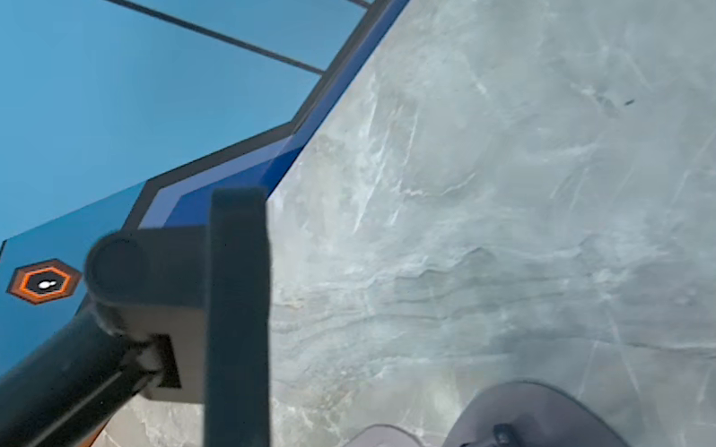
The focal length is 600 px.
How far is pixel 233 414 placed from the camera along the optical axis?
70 millimetres

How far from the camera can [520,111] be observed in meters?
0.27

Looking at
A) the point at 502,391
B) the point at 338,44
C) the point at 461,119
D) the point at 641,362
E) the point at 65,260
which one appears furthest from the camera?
the point at 65,260

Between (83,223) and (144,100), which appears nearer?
(144,100)

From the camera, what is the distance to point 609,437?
0.23 m

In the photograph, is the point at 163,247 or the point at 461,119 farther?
the point at 461,119

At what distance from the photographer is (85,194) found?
326 mm

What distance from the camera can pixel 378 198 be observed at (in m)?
0.32

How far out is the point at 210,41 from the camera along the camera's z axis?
0.29 m

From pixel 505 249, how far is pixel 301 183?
0.14 metres

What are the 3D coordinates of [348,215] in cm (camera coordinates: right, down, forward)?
(-0.8, -0.3, 33.0)

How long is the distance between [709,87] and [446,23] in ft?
0.37

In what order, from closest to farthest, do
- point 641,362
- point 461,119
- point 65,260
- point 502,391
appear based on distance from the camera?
1. point 641,362
2. point 502,391
3. point 461,119
4. point 65,260

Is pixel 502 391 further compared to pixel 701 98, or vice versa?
pixel 502 391

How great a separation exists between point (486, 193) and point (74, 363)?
0.20m

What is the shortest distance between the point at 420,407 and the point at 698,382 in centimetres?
10.9

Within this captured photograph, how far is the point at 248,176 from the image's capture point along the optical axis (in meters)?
0.37

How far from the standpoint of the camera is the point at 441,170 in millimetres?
292

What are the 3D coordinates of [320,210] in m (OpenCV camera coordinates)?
(-0.024, -0.006, 0.346)

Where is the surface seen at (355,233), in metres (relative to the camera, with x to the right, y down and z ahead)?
(-0.004, 0.006, 0.326)

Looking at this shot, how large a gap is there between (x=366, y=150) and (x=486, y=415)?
0.455 feet

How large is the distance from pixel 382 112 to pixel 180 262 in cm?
23.8

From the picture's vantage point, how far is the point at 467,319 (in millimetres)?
272
